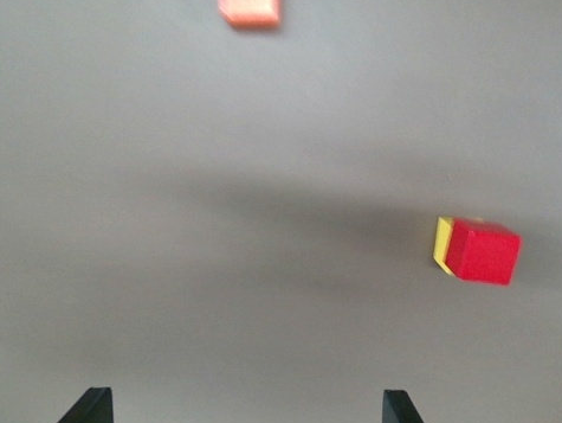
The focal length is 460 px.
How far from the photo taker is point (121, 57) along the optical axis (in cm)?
47.9

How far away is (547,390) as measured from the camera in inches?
22.17

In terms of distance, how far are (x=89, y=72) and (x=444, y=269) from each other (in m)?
0.431

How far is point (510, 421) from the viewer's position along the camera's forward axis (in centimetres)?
57.5

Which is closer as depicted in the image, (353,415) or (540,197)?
(540,197)

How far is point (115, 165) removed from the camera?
508 millimetres

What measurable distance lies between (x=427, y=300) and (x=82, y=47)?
47.2 cm

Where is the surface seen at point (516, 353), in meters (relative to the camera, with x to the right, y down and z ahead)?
(0.287, 0.173, 0.552)

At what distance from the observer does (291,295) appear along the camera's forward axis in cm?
54.0

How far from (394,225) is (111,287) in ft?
1.114

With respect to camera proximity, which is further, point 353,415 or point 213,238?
point 353,415

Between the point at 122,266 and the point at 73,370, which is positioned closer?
the point at 122,266

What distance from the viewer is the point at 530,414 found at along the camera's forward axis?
0.572 meters

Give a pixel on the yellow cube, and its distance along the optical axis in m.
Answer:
(444, 242), 0.490 m

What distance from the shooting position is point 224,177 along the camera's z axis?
0.508m

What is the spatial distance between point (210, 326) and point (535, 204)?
398mm

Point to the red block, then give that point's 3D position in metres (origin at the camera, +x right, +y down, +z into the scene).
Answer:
(483,254), at (0.187, 0.039, 0.422)

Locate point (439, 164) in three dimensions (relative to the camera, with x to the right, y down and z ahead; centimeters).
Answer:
(17.1, -5.1, 49.8)

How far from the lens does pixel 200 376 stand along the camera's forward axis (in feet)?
1.870
